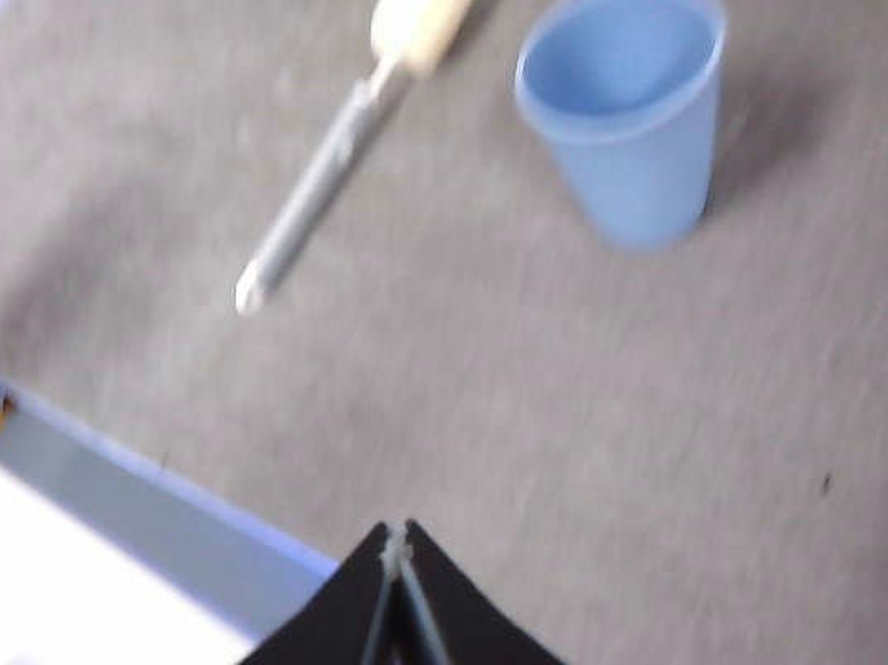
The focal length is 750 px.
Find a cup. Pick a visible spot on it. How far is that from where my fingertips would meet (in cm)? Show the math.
Where the fingertips would meet: pixel (396, 541), depth ≈ 13.4 cm
Cup: pixel (619, 75), depth ≈ 35.0 cm
Forward = object depth - fingertip depth = 35.0 - 13.4 = 21.6 cm
Right of the fingertips ≈ 10.3 cm
Down from the fingertips ≈ -17.5 cm
Straight-line distance = √(forward² + right² + down²) = √(21.6² + 10.3² + (-17.5)²) = 29.6 cm
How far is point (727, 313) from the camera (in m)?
0.351
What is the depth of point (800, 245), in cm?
34.9
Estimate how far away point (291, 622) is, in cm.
9.4
